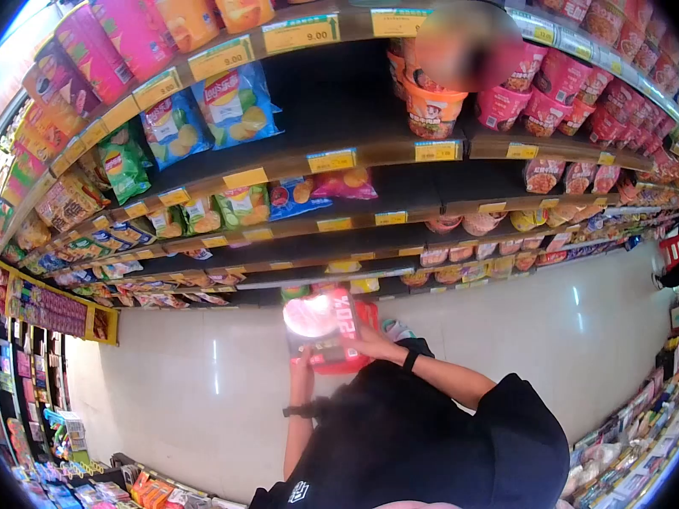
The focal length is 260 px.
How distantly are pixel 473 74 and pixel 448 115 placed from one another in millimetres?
92

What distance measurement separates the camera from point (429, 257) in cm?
112.6

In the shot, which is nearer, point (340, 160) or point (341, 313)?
point (340, 160)

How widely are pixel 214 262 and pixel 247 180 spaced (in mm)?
783

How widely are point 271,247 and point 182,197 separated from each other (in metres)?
0.637

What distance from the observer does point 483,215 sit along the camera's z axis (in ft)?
2.483

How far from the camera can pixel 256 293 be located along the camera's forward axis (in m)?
1.439

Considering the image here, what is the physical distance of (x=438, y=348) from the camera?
1.462m

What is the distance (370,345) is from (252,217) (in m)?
0.432

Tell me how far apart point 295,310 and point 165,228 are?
19.34 inches

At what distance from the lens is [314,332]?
0.589 meters

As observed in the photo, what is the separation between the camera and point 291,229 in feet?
2.383

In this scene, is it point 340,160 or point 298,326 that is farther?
point 298,326

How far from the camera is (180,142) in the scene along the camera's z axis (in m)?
0.461

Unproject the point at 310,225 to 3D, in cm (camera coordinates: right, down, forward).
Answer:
(-8.2, -8.3, 72.8)

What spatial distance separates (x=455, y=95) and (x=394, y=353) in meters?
0.498

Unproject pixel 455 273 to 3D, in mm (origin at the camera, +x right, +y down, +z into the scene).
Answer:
(610, 102, 1278)

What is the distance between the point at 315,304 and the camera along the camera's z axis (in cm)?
61.2

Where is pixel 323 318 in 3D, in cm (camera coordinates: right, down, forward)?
(-3.7, 15.2, 60.2)

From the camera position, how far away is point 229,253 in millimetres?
1080
